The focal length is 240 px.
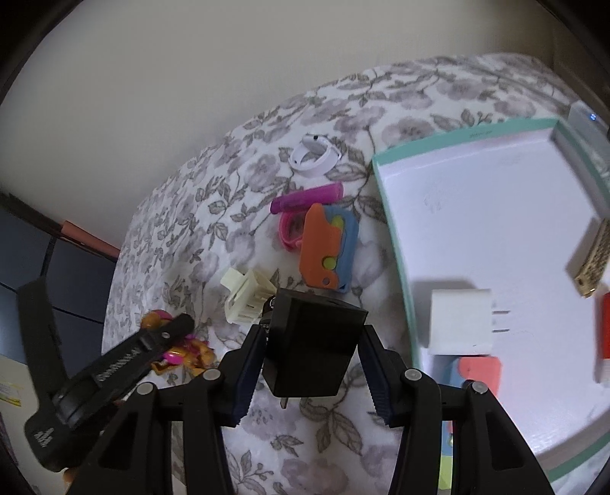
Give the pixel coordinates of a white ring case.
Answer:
[315,156]

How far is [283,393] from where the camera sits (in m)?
0.101

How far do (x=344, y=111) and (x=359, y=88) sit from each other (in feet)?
0.218

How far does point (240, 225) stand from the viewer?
0.968ft

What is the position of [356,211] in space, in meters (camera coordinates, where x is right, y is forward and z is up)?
(0.045, 0.214, 0.054)

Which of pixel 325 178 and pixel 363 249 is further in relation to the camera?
pixel 325 178

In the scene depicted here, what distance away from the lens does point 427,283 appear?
15.9cm

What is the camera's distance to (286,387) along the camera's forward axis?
10.1cm

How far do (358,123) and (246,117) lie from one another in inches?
11.59

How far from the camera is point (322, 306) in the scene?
101 mm

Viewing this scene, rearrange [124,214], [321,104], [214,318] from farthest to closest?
[124,214], [321,104], [214,318]

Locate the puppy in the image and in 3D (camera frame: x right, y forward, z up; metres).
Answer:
[183, 352], at (-0.103, 0.163, -0.069)

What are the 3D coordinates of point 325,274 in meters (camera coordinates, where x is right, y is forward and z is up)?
(0.012, 0.183, -0.005)

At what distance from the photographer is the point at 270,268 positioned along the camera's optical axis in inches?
9.58

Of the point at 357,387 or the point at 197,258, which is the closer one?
the point at 357,387

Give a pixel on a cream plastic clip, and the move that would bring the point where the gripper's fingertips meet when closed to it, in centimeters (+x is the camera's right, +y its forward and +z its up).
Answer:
(248, 295), offset (-5.6, 7.8, 1.2)

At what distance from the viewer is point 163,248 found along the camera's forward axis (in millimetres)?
414

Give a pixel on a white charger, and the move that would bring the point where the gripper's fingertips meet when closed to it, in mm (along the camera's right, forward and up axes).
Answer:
[461, 322], offset (90, -13, 4)

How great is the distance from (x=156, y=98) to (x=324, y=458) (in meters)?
0.692

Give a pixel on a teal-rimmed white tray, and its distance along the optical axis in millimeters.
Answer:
(397, 244), 155 millimeters

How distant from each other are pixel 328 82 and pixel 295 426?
19.73 inches

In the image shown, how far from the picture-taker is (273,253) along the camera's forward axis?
249 mm

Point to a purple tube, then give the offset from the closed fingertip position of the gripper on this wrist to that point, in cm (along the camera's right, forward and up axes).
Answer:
(305,198), offset (-0.5, 8.6, 10.2)
